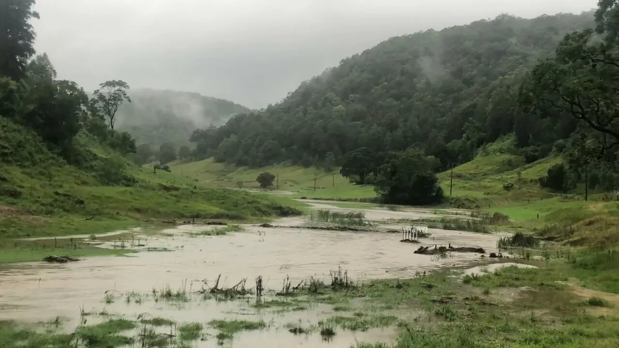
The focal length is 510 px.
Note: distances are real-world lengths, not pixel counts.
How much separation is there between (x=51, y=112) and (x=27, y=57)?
24.4 meters

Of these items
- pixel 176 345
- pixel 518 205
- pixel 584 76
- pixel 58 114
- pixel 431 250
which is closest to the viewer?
pixel 176 345

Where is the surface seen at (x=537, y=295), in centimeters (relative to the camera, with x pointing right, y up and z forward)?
(791, -420, 1777)

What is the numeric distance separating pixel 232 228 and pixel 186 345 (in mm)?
32239

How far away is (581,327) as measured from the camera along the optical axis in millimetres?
12727

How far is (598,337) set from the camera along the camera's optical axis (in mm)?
11734

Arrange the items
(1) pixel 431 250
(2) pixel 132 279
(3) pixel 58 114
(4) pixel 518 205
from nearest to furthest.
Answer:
1. (2) pixel 132 279
2. (1) pixel 431 250
3. (3) pixel 58 114
4. (4) pixel 518 205

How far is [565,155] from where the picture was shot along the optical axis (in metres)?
26.1

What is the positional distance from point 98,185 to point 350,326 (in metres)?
45.7

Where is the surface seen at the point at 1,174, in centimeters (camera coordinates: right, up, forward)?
(-2578, -2, 4281)

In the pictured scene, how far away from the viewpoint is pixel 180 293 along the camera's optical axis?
1761 cm

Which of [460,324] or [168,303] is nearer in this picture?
[460,324]

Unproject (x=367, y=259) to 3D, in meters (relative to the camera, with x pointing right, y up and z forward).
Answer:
(3.22, -4.78, 28.48)

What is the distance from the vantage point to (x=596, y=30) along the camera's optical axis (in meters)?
25.1

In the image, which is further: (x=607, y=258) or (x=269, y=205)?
(x=269, y=205)

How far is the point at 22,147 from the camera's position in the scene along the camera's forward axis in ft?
164

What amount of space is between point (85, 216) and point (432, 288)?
32.4 m

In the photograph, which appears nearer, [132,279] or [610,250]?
[132,279]

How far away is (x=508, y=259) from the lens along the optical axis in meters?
28.2

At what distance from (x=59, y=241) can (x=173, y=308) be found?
18.0m

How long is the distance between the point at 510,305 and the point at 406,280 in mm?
5407

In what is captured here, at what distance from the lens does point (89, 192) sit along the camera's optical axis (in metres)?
47.6

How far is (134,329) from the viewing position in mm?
12859
